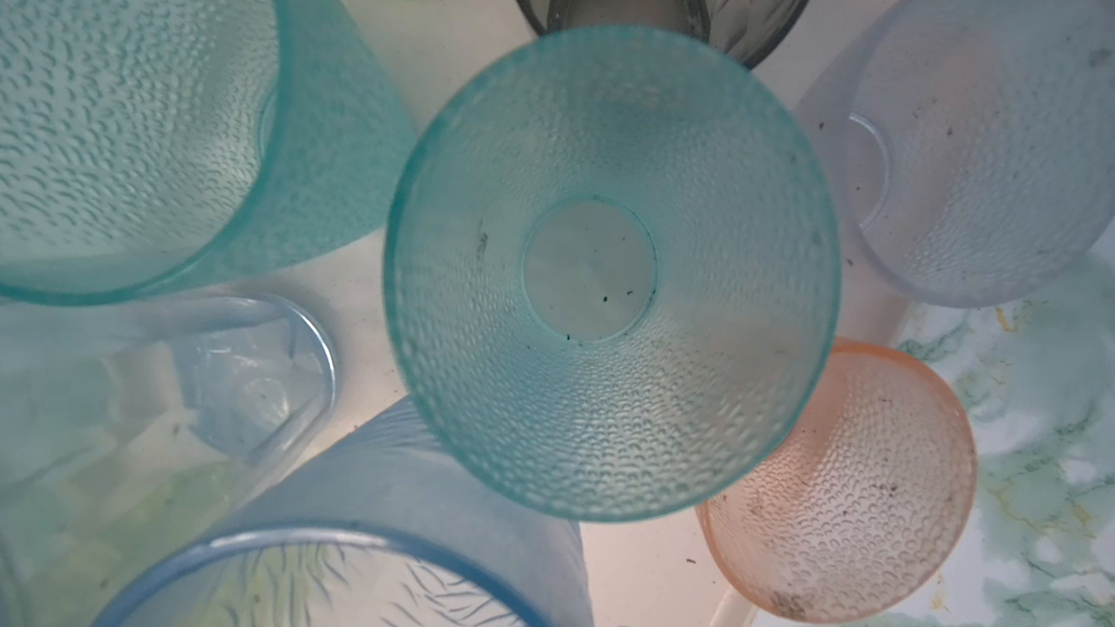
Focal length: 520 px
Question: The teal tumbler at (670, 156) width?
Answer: 7.7 cm

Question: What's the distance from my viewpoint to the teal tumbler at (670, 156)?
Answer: 9.0 cm

